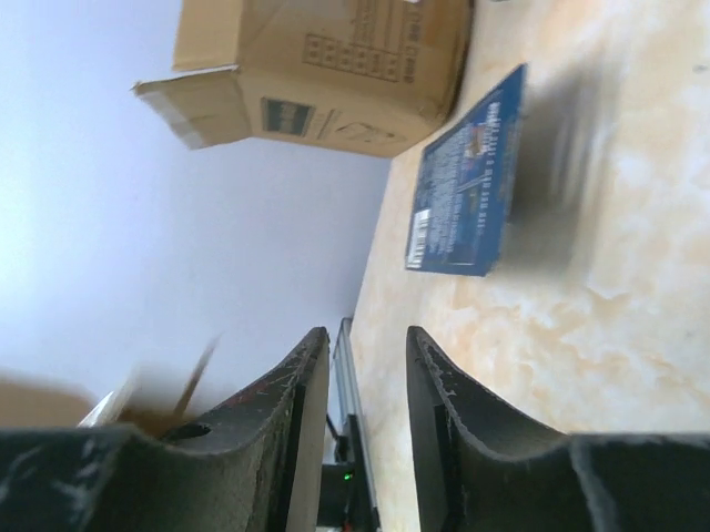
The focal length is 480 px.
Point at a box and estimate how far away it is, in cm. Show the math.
Location: (321, 72)
Edge pixels: (175, 78), (459, 78)
Span in the image = 459 − 175 = 284 px
True span ≈ 22.5 cm
Depth = focal length × true span ÷ span in the image = 480 × 22.5 ÷ 284 = 38.0 cm
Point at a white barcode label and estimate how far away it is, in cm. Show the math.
Location: (422, 216)
Edge pixels: (413, 267), (423, 211)
Span in the image = √((423 − 413)² + (267 − 211)²) = 57 px
True span ≈ 4.5 cm
Depth = focal length × true span ÷ span in the image = 480 × 4.5 ÷ 57 = 37.9 cm
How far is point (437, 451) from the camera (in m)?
0.10
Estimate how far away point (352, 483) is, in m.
0.50
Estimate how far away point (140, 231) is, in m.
0.68
